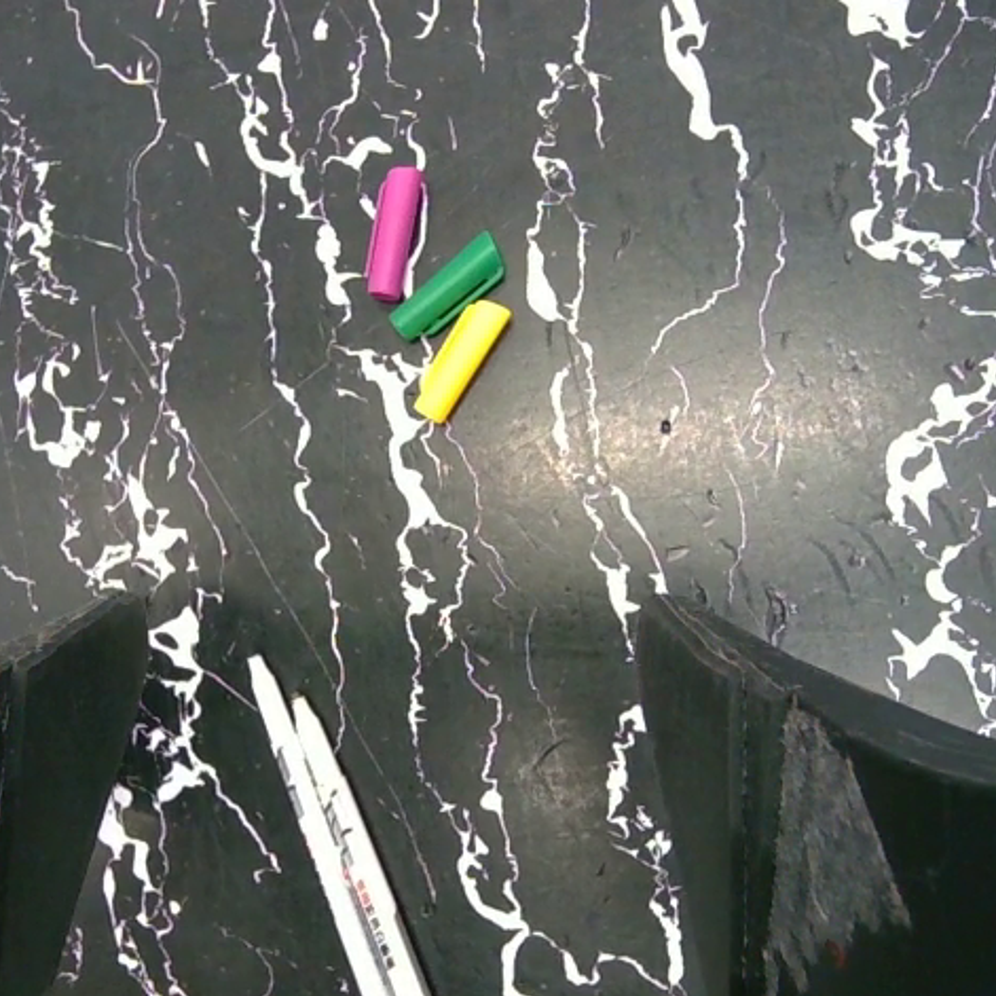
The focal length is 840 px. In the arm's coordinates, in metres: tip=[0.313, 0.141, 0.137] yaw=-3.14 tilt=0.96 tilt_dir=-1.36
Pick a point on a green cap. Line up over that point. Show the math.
Green cap: at (472, 273)
Where the gripper would land: (508, 584)
Gap right in the picture ≈ -0.009 m
Gap up in the picture ≈ 0.099 m
Picture right, in the arm's axes = (cos(yaw), sin(yaw)) = (cos(-3.14), sin(-3.14)) = (-1.000, -0.002)
Picture up, in the arm's axes = (-sin(yaw), cos(yaw)) = (0.002, -1.000)
Move = gap right × picture right + gap up × picture up = -0.009 × (-1.000, -0.002) + 0.099 × (0.002, -1.000) = (0.009, -0.099) m
Goal = tip + move = (0.313, 0.141) + (0.009, -0.099) = (0.322, 0.042) m
Distance to move = √(0.009² + (-0.099)²) = 0.099 m
Lined up already (within 0.02 m)? 0.099 ≥ 0.02, so no
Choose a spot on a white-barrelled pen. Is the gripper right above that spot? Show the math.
White-barrelled pen: at (299, 783)
Where the gripper would land: (508, 584)
Gap right in the picture ≈ -0.068 m
Gap up in the picture ≈ -0.065 m
Picture right, in the arm's axes = (cos(yaw), sin(yaw)) = (cos(-3.14), sin(-3.14)) = (-1.000, -0.002)
Picture up, in the arm's axes = (-sin(yaw), cos(yaw)) = (0.002, -1.000)
Move = gap right × picture right + gap up × picture up = -0.068 × (-1.000, -0.002) + (-0.065) × (0.002, -1.000) = (0.068, 0.065) m
Goal = tip + move = (0.313, 0.141) + (0.068, 0.065) = (0.381, 0.206) m
Distance to move = √(0.068² + 0.065²) = 0.094 m
Lined up (within 0.02 m)? 0.094 ≥ 0.02, so no
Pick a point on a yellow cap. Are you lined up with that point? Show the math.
Yellow cap: at (483, 322)
Where the gripper would land: (508, 584)
Gap right in the picture ≈ -0.005 m
Gap up in the picture ≈ 0.083 m
Picture right, in the arm's axes = (cos(yaw), sin(yaw)) = (cos(-3.14), sin(-3.14)) = (-1.000, -0.002)
Picture up, in the arm's axes = (-sin(yaw), cos(yaw)) = (0.002, -1.000)
Move = gap right × picture right + gap up × picture up = -0.005 × (-1.000, -0.002) + 0.083 × (0.002, -1.000) = (0.005, -0.083) m
Goal = tip + move = (0.313, 0.141) + (0.005, -0.083) = (0.318, 0.058) m
Distance to move = √(0.005² + (-0.083)²) = 0.083 m
Lined up (within 0.02 m)? 0.083 ≥ 0.02, so no
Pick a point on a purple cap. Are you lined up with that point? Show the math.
Purple cap: at (402, 189)
Where the gripper would land: (508, 584)
Gap right in the picture ≈ -0.031 m
Gap up in the picture ≈ 0.128 m
Picture right, in the arm's axes = (cos(yaw), sin(yaw)) = (cos(-3.14), sin(-3.14)) = (-1.000, -0.002)
Picture up, in the arm's axes = (-sin(yaw), cos(yaw)) = (0.002, -1.000)
Move = gap right × picture right + gap up × picture up = -0.031 × (-1.000, -0.002) + 0.128 × (0.002, -1.000) = (0.031, -0.128) m
Goal = tip + move = (0.313, 0.141) + (0.031, -0.128) = (0.344, 0.013) m
Distance to move = √(0.031² + (-0.128)²) = 0.132 m
Lined up (within 0.02 m)? 0.132 ≥ 0.02, so no
